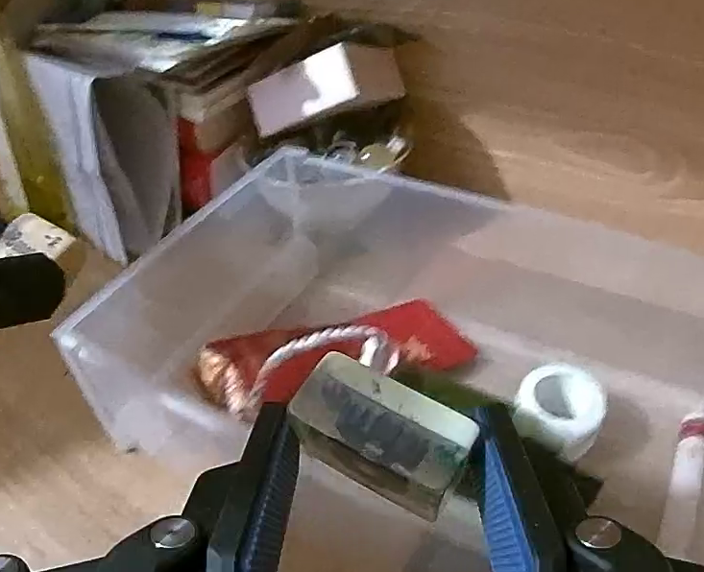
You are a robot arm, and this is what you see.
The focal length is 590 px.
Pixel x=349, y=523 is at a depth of 183 mm.
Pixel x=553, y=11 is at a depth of 300 mm.
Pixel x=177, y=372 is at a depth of 272 mm.
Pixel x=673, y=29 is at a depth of 268 mm.
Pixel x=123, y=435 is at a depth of 255 mm.
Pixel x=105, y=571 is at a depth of 65 mm.
